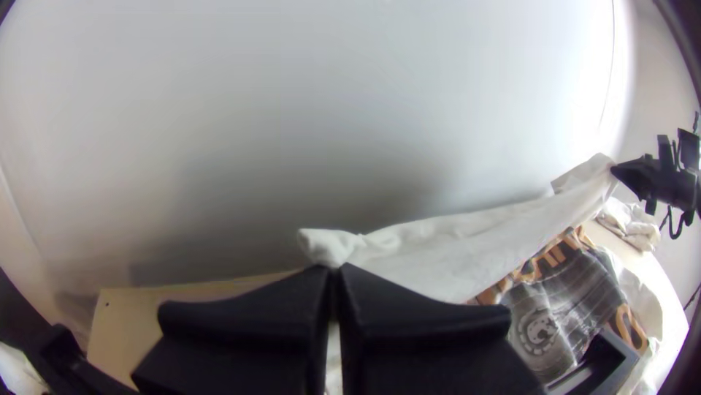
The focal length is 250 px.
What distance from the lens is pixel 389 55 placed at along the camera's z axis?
0.882 feet

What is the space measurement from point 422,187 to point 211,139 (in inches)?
13.47

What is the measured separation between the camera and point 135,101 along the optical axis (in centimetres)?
20.4

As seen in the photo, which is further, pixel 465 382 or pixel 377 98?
pixel 377 98

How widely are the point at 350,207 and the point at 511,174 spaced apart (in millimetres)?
415

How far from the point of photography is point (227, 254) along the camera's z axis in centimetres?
37.7

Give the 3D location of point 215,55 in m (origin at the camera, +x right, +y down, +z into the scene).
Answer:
(-0.123, -0.154, 0.212)

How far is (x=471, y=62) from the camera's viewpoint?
0.299 metres

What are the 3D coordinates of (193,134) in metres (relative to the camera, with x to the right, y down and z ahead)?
(-0.164, -0.079, 0.256)

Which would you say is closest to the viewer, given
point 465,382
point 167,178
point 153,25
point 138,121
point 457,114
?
point 465,382

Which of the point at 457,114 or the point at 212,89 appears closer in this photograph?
the point at 212,89

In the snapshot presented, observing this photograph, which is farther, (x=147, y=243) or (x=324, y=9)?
(x=147, y=243)

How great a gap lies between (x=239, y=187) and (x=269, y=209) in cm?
5.7

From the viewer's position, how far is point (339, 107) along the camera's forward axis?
0.297 metres

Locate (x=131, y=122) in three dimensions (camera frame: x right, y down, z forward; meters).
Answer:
(-0.237, -0.094, 0.216)

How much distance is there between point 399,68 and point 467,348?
322 millimetres

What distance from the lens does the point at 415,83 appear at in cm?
30.2

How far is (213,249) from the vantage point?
0.362 metres

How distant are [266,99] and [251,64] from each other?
0.046m

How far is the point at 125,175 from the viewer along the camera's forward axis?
9.79 inches

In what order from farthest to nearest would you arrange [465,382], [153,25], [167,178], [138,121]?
[167,178] > [138,121] > [153,25] > [465,382]

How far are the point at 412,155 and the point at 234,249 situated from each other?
12.52 inches

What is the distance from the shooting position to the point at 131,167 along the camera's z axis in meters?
0.246
